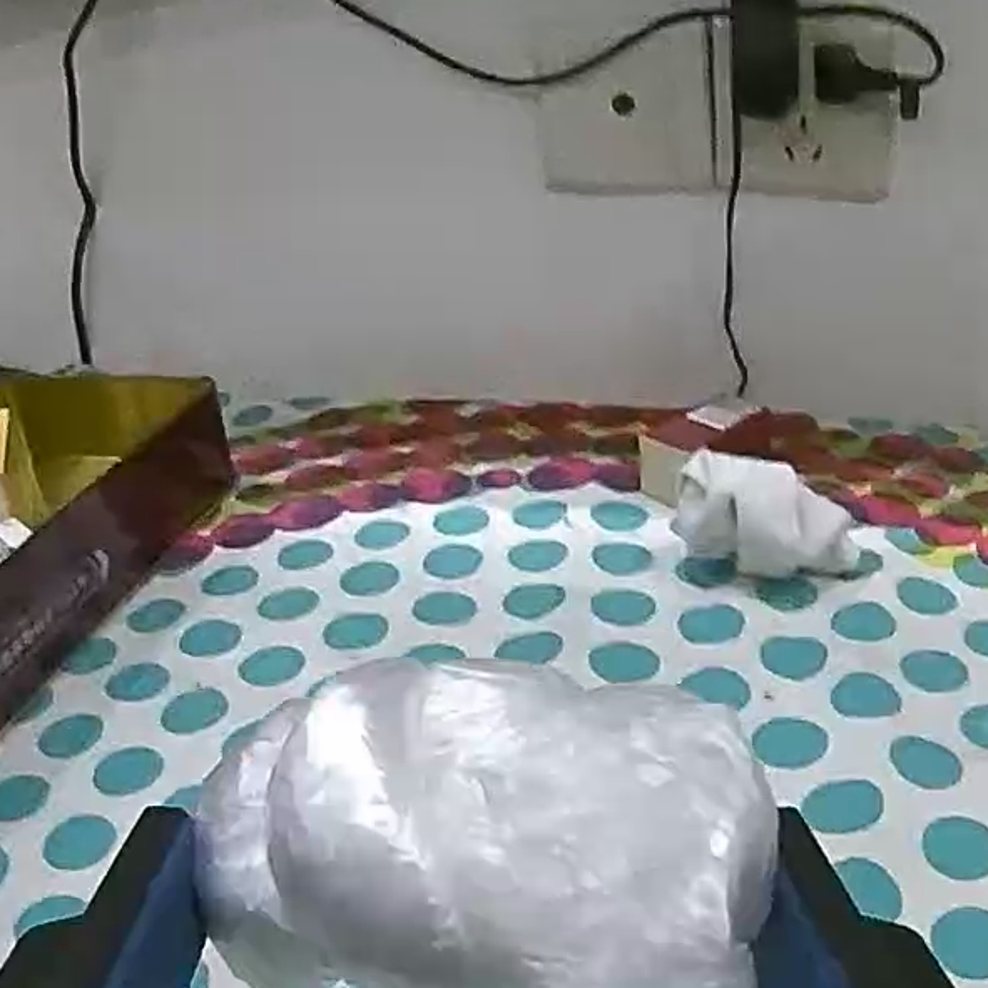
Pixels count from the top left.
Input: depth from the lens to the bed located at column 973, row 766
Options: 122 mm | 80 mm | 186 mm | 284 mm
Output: 284 mm
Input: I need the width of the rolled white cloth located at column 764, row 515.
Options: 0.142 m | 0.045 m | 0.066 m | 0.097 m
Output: 0.045 m
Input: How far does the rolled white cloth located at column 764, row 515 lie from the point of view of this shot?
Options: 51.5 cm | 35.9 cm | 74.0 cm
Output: 35.9 cm
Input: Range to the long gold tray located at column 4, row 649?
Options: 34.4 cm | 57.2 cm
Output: 34.4 cm
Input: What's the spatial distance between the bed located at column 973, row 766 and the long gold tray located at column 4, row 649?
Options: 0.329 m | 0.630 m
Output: 0.329 m
